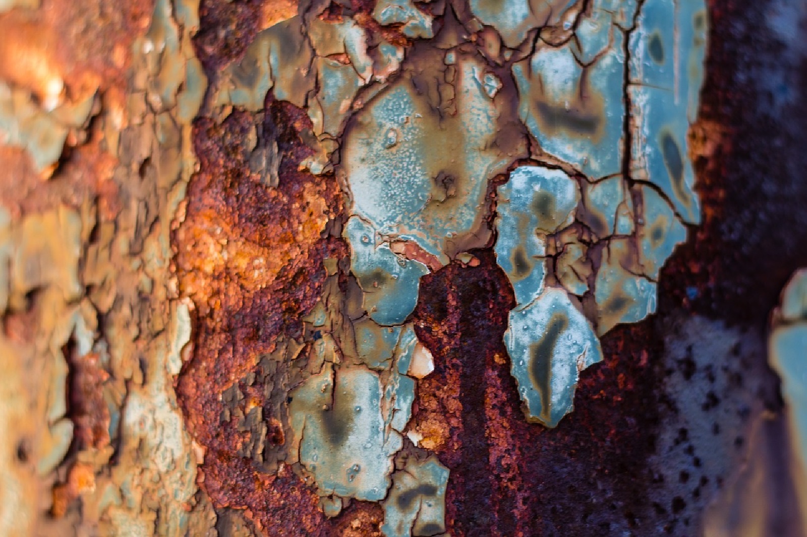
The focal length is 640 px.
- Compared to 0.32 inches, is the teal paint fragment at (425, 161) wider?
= Yes
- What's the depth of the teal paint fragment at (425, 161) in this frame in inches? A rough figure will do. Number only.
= 3
